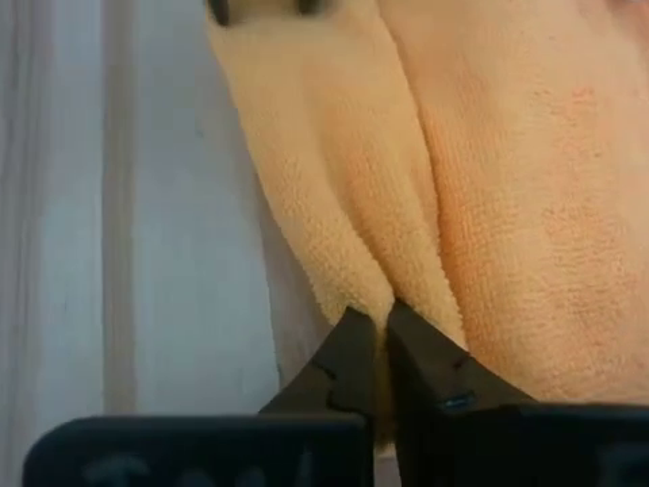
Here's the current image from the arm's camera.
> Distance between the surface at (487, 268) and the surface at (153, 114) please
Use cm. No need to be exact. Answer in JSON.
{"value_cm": 10}
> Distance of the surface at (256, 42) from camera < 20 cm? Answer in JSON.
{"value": true}
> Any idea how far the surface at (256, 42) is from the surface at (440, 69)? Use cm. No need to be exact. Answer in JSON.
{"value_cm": 5}
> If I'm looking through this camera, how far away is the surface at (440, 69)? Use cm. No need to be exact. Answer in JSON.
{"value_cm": 12}
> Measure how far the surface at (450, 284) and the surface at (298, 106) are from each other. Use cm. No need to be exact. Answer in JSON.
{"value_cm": 6}
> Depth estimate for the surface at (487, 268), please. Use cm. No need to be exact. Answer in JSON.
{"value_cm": 11}
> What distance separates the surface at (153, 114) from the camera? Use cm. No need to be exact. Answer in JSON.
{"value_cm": 12}
